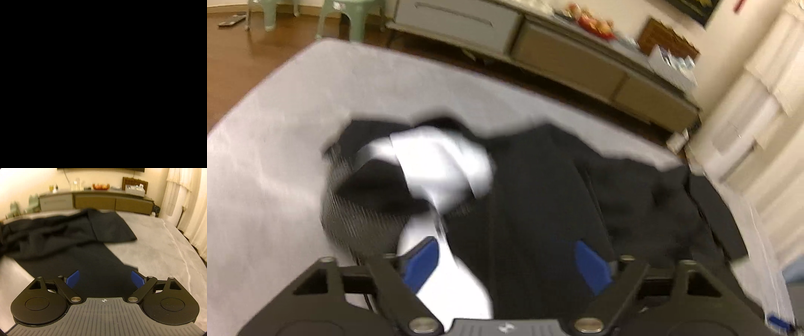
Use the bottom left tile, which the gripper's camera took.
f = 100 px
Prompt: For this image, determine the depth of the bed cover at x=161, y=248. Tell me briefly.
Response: Maybe 27.4 cm.

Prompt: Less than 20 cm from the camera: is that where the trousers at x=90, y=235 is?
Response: nope

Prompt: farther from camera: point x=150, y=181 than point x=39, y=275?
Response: yep

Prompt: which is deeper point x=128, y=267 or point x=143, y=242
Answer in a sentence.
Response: The farther one is point x=143, y=242.

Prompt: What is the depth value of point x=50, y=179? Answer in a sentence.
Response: It's 115.3 cm away.

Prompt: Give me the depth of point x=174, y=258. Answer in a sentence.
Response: I'd say 24.2 cm.

